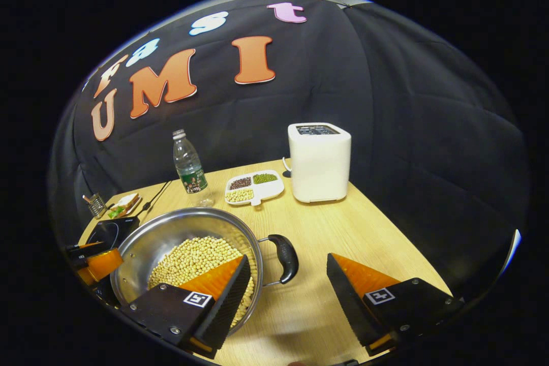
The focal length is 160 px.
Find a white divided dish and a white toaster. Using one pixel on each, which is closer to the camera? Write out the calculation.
White divided dish: pixel (267, 189), depth ≈ 40.0 cm
White toaster: pixel (319, 141), depth ≈ 27.0 cm
Comparison: 27.0 < 40.0
Closer: white toaster
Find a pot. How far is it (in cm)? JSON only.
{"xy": [184, 224], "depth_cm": 25.9}
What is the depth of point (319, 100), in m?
0.59
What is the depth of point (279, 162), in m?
0.59
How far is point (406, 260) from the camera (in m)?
0.18
